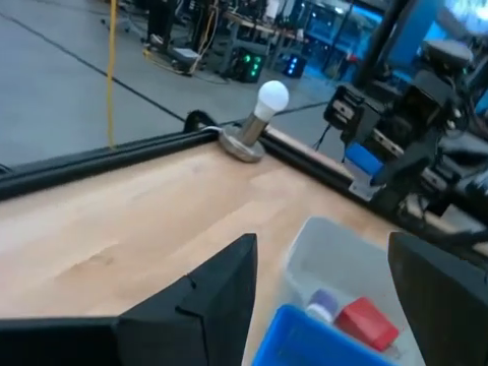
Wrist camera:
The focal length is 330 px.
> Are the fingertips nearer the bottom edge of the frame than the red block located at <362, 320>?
no
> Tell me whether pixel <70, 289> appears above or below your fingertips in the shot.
below
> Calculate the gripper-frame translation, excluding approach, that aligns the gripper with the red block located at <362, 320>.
66 mm right, then 200 mm down
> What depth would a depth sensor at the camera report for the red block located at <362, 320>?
approximately 353 mm
